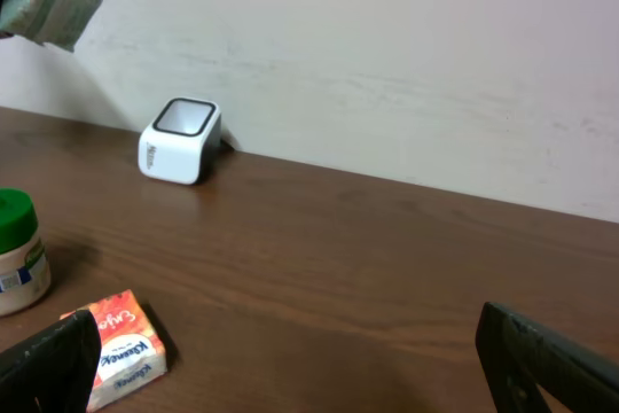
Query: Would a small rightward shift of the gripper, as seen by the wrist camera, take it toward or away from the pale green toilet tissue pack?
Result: away from
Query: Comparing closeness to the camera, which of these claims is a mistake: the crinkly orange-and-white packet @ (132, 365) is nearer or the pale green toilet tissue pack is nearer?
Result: the pale green toilet tissue pack is nearer
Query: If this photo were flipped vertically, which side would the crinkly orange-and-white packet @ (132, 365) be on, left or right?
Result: left
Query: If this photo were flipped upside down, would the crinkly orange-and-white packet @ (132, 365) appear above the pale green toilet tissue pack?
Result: yes
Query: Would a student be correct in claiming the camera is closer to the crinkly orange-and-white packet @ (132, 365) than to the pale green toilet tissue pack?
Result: yes
